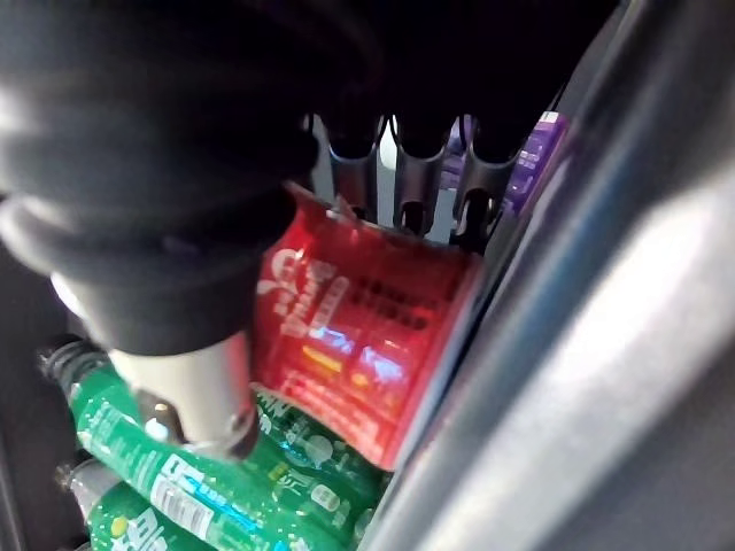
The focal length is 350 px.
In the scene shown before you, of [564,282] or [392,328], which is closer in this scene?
[564,282]

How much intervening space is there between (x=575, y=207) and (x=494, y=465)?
2.13 inches

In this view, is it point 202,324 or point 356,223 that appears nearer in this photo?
point 202,324

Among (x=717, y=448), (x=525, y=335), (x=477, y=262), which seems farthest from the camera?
(x=477, y=262)

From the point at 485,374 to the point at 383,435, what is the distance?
30 mm

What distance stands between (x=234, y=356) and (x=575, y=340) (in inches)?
2.58

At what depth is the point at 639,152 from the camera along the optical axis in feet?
0.17

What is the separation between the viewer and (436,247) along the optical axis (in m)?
0.09

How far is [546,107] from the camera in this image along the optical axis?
81 mm

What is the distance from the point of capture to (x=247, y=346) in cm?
7.9

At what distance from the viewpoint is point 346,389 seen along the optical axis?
0.09m

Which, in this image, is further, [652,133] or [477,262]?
[477,262]

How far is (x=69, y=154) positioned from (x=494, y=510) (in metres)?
0.10

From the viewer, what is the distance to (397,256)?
0.09m

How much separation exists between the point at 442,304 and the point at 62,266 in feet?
0.24

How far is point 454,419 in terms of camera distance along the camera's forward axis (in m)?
0.09

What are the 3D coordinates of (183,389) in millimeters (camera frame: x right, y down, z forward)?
(-37, 21, 73)

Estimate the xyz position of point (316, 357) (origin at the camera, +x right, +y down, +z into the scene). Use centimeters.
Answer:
(-1.0, 1.7, 8.7)

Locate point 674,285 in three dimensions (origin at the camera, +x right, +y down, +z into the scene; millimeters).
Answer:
(43, 0, 47)

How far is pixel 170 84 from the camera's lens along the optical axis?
4.0 cm

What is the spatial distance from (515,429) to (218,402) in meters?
0.06

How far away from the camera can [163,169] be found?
0.04m

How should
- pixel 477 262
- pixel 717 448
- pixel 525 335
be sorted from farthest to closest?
pixel 477 262 > pixel 525 335 > pixel 717 448
